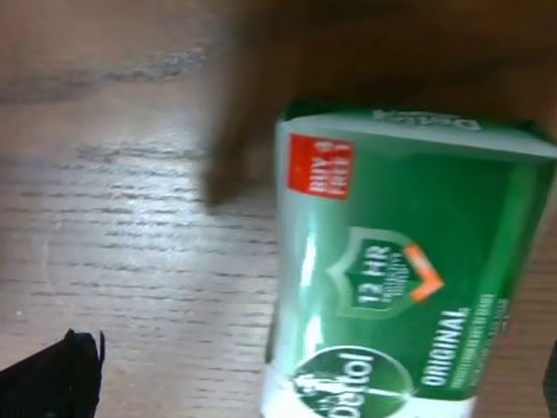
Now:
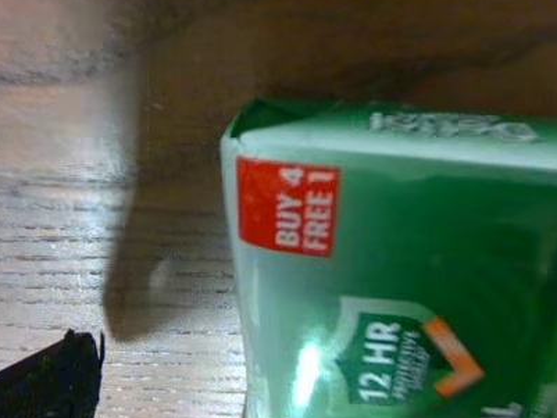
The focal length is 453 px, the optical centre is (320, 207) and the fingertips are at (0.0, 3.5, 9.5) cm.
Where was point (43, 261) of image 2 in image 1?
[122, 213]
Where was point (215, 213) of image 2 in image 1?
[261, 179]
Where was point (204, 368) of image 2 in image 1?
[237, 305]
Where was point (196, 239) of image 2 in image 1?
[243, 199]
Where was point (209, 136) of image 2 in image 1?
[261, 123]
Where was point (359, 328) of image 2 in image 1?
[362, 249]
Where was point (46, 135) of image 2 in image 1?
[139, 118]
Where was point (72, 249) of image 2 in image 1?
[146, 204]
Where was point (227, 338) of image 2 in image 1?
[256, 280]
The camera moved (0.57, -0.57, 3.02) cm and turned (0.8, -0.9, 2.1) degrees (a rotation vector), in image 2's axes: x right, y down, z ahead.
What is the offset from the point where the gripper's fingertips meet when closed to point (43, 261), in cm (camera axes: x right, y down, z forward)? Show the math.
Match in image 1: (122, 213)
Lens distortion: small
Without the rotation = (122, 213) rotated by (-0.8, 0.9, -2.1) degrees = (131, 226)
Disparity in x = 131 - 43 = 88 px
Pixels from centre = 131 - 320 = -189 px
Depth = (focal length * move right - pixels from centre * move ahead) / disparity = (453 * 0.57 - (-189) * 3.02) / 88 = (258.21 - (-570.78)) / 88 = 828.99 / 88 = 9.4 cm
Right of the camera = (x - centre x) * depth / focal length = (43 - 320) * 9.4 / 453 = -5.7 cm
Down from the camera = (y - centre y) * depth / focal length = (261 - 207) * 9.4 / 453 = 1.1 cm
From the fingertips = (right, down, depth) - fingertips = (-5.7, 1.1, 9.4) - (0.0, 3.5, 9.5) = (-5.7, -2.4, -0.1) cm
Is that point where the fingertips would close? no
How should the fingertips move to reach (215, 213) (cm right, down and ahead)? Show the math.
Match in image 1: (261, 179)
Lens distortion: small
Without the rotation = (261, 179) rotated by (-0.8, 0.9, -2.1) degrees = (267, 187)
Disparity in x = 267 - 215 = 52 px
Pixels from centre = 267 - 320 = -53 px
Depth = (focal length * move right - pixels from centre * move ahead) / disparity = (453 * 0.57 - (-53) * 3.02) / 52 = (258.21 - (-160.06)) / 52 = 418.27 / 52 = 8.0 cm
Right of the camera = (x - centre x) * depth / focal length = (215 - 320) * 8.0 / 453 = -1.9 cm
Down from the camera = (y - centre y) * depth / focal length = (213 - 207) * 8.0 / 453 = 0.1 cm
From the fingertips = (right, down, depth) - fingertips = (-1.9, 0.1, 8.0) - (0.0, 3.5, 9.5) = (-1.9, -3.4, -1.5) cm
Is that point where the fingertips would close? no
